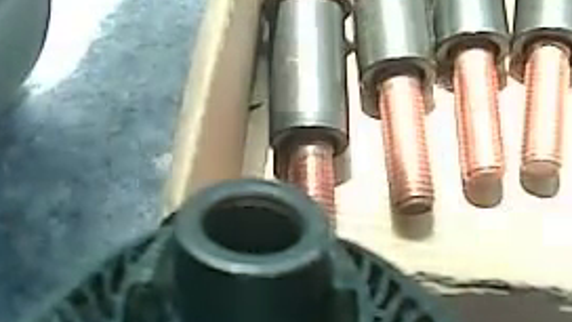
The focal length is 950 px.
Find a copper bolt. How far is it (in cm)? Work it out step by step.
Location: (547, 62)
Edges: (536, 189), (550, 42)
Size in pixels = √((550 - 536)² + (189 - 42)²) = 148 px
Real size ≈ 3.3 cm
Depth = focal length × real size / size in pixels = 950 × 3.3 / 148 = 21.2 cm
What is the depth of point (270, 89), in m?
0.211
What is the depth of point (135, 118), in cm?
21.9
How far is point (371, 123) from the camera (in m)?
0.218
